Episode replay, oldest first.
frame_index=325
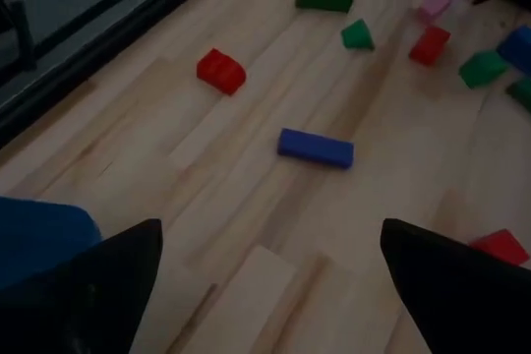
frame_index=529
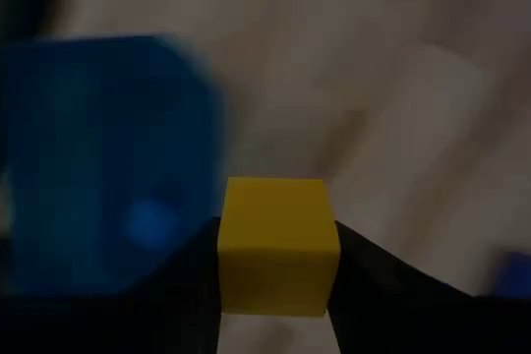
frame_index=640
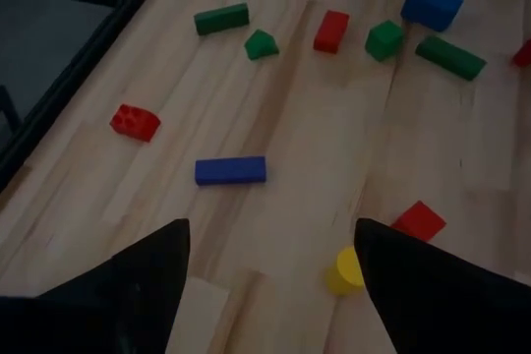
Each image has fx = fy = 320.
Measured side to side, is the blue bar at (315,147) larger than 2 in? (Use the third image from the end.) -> nope
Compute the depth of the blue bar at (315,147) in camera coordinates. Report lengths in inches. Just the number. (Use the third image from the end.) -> 12.5
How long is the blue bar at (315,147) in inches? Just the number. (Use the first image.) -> 3.0
